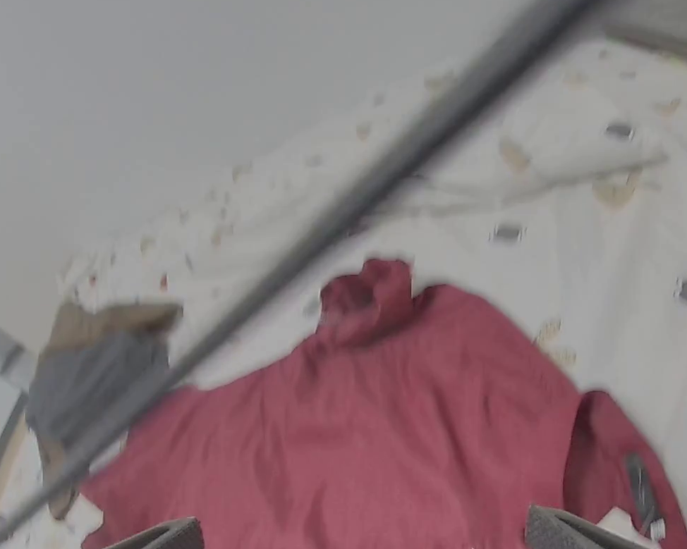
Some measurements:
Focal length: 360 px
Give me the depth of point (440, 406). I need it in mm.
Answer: 299
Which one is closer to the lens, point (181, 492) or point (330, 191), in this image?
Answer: point (181, 492)
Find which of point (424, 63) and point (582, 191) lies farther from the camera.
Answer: point (424, 63)
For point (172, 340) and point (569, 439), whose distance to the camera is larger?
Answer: point (172, 340)
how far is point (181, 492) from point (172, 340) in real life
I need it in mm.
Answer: 365
